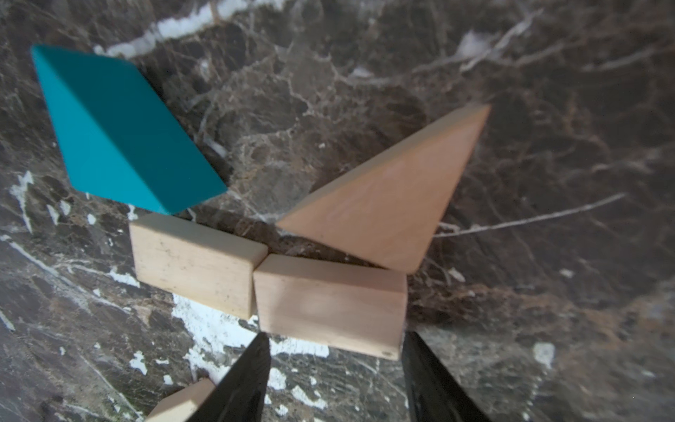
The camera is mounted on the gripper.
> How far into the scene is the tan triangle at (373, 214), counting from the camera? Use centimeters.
6.0 centimeters.
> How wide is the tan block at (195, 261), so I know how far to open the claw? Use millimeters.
31 millimeters.
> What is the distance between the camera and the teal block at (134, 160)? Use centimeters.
7.4 centimeters.
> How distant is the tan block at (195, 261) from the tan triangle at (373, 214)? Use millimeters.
82 millimeters.
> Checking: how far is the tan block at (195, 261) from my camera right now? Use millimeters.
100 millimeters.
